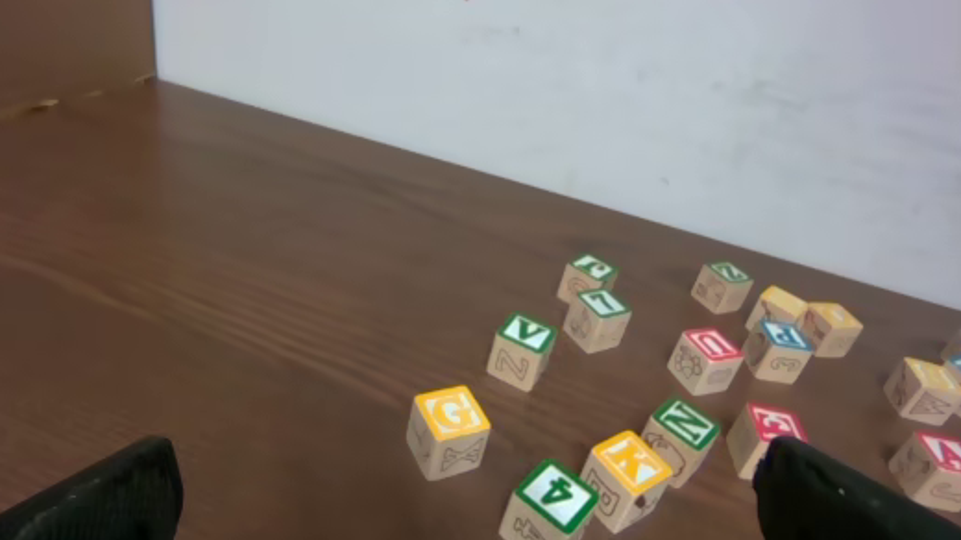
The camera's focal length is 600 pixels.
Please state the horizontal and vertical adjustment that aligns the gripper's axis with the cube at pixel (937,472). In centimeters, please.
Right 26.1 centimeters, down 17.7 centimeters.
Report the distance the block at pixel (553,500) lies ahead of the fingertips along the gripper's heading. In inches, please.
4.6 inches.
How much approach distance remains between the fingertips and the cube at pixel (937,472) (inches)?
6.8 inches.
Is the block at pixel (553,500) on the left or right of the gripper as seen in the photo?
Right.
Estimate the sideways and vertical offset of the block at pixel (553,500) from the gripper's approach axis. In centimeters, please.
Right 3.9 centimeters, down 13.7 centimeters.
